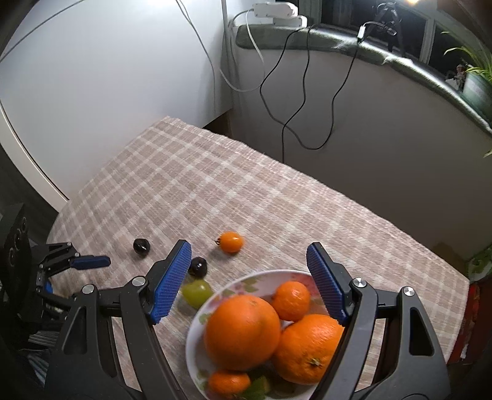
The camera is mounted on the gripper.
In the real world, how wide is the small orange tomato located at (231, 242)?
1.1 inches
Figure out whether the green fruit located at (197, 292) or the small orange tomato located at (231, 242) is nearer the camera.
The green fruit
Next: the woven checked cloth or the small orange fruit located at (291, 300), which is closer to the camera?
The small orange fruit
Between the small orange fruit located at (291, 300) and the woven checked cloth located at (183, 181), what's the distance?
9.5 inches
